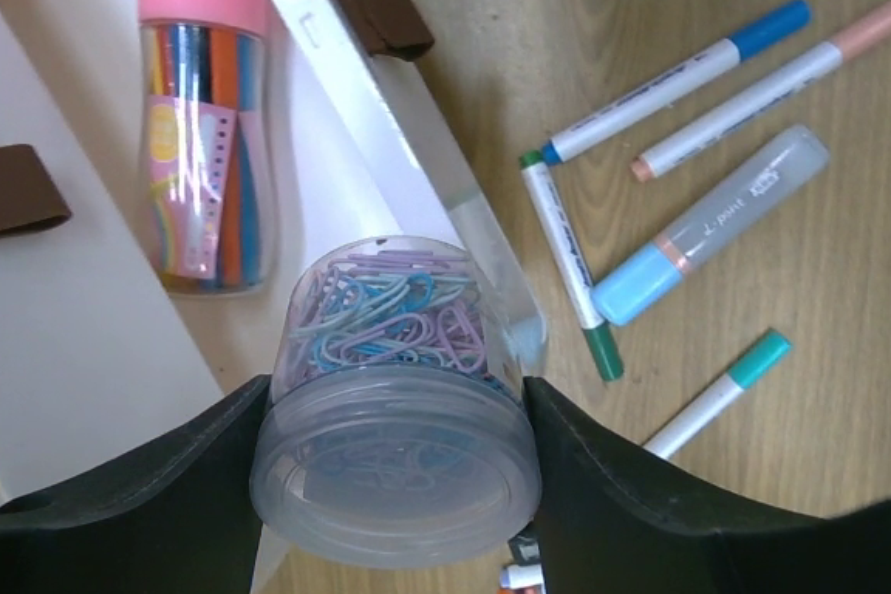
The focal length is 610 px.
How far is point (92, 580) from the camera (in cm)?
6.3
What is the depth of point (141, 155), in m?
0.215
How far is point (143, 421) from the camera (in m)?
0.164
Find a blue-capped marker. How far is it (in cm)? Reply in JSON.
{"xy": [778, 25], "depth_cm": 25.4}
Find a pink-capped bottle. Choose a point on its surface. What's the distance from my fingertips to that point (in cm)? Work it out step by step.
Where the fingertips would meet: at (400, 388), depth ≈ 14.9 cm
Pink-capped bottle: at (211, 235), depth ≈ 21.0 cm
Ahead = object depth − fingertip depth = 21.0 − 14.9 = 6.1 cm
Right of the fingertips ≈ -6.8 cm
Down from the fingertips ≈ -4.5 cm
Straight-line distance = √(ahead² + right² + down²) = √(6.1² + (-6.8)² + (-4.5)²) = 10.2 cm
